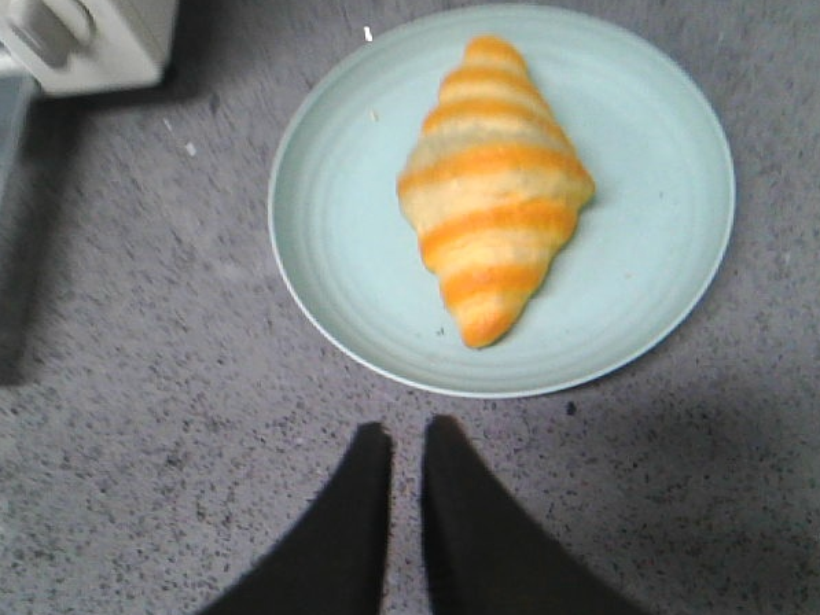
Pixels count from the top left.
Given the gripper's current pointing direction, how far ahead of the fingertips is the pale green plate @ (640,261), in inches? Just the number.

7.0

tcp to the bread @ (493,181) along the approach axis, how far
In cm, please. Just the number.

16.8

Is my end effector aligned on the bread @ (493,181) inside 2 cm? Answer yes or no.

no

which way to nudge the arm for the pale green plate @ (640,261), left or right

right

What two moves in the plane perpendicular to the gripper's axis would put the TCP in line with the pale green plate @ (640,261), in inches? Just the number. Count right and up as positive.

(4.0, -0.8)

